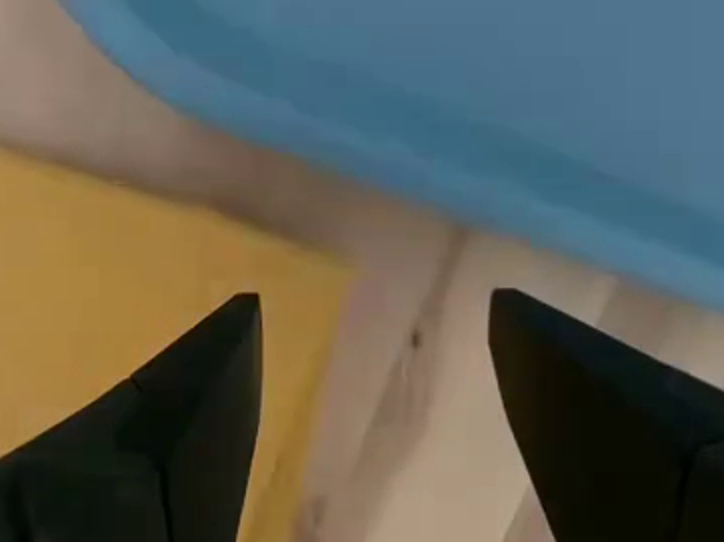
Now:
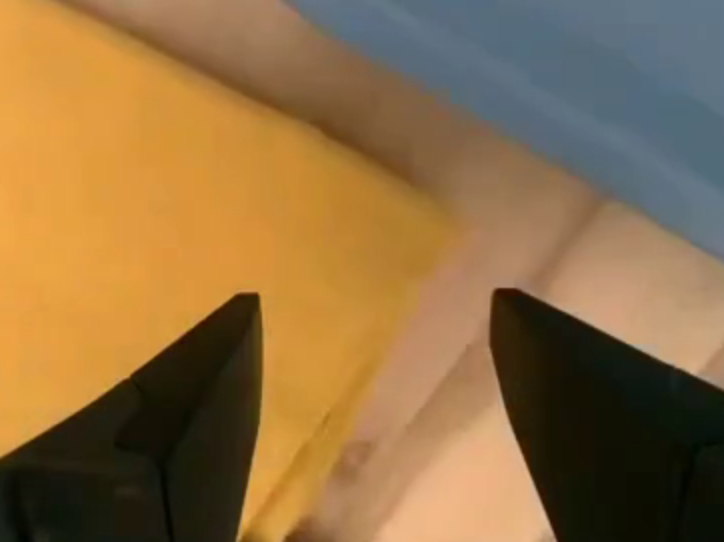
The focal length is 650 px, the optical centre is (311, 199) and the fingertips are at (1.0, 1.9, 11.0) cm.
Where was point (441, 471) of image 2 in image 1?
[390, 514]
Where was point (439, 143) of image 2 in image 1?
[325, 211]
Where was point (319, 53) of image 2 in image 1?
[213, 150]
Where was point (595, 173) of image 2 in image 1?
[474, 210]
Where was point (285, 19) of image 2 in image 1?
[180, 126]
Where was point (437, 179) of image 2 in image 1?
[329, 242]
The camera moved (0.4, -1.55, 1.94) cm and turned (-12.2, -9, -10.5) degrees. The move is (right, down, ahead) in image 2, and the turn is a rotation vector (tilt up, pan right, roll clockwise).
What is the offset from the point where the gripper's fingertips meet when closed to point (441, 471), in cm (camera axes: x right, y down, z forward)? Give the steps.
Match in image 1: (390, 514)
Lens distortion: small
Without the rotation = (390, 514) rotated by (12.2, 9, 10.5) degrees = (442, 380)
Disparity in y = 380 − 471 = -91 px
Pixels from centre = 380 − 199 = 181 px
Depth = (focal length × move down − pixels from centre × move ahead) ÷ disparity = (650 × (-1.55) − 181 × 1.94) ÷ (-91) = (-1007.5 − 351.14) ÷ (-91) = -1358.64 ÷ (-91) = 14.9 cm
Right of the camera = (x − centre x) × depth ÷ focal length = (441 − 311) × 14.9 ÷ 650 = 3.0 cm
Down from the camera = (y − centre y) × depth ÷ focal length = (471 − 199) × 14.9 ÷ 650 = 6.2 cm
From the fingertips = (right, down, depth) − fingertips = (3.0, 6.2, 14.9) − (1.0, 1.9, 11.0) = (2.0, 4.3, 3.9) cm
Between the fingers? no
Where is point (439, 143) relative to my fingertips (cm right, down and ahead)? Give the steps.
Match in image 1: (325, 211)
Lens distortion: small
Without the rotation = (325, 211) rotated by (12.2, 9, 10.5) degrees = (440, 83)
Disparity in y = 83 − 143 = -60 px
Pixels from centre = 83 − 199 = -116 px
Depth = (focal length × move down − pixels from centre × move ahead) ÷ disparity = (650 × (-1.55) − (-116) × 1.94) ÷ (-60) = (-1007.5 − (-225.04)) ÷ (-60) = -782.46 ÷ (-60) = 13.0 cm
Right of the camera = (x − centre x) × depth ÷ focal length = (439 − 311) × 13.0 ÷ 650 = 2.6 cm
Down from the camera = (y − centre y) × depth ÷ focal length = (143 − 199) × 13.0 ÷ 650 = -1.1 cm
From the fingertips = (right, down, depth) − fingertips = (2.6, -1.1, 13.0) − (1.0, 1.9, 11.0) = (1.6, -3.0, 2.0) cm
Between the fingers? no
